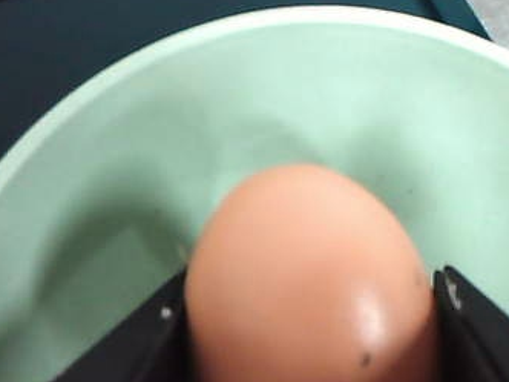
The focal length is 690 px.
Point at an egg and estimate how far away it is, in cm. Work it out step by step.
Position in the image: (313, 326)
Endpoints: (190, 340), (436, 321)
Size in the image = √((436 − 190)² + (340 − 321)²) = 247 px
Actual size ≈ 3.8 cm
Depth = focal length × actual size / size in the image = 690 × 3.8 / 247 = 10.6 cm
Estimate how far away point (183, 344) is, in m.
0.107
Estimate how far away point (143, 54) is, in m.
0.122
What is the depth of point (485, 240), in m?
0.154
